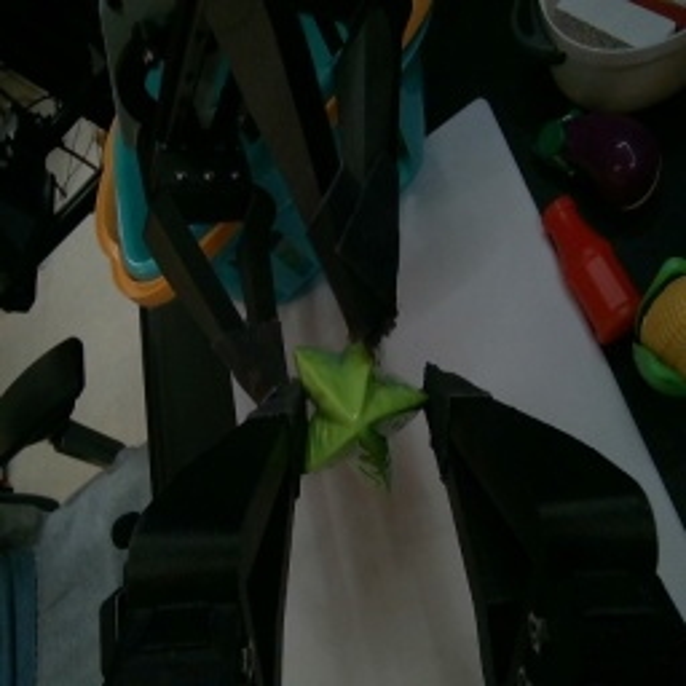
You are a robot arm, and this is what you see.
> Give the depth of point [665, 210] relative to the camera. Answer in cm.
roughly 28.5 centimetres
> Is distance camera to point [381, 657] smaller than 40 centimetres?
yes
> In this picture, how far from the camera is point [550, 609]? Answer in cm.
roughly 7.1 centimetres
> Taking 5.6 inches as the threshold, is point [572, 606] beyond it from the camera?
no
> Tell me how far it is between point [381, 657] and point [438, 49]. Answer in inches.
roughly 16.1 inches
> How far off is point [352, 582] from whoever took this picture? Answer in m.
roughly 0.310 metres
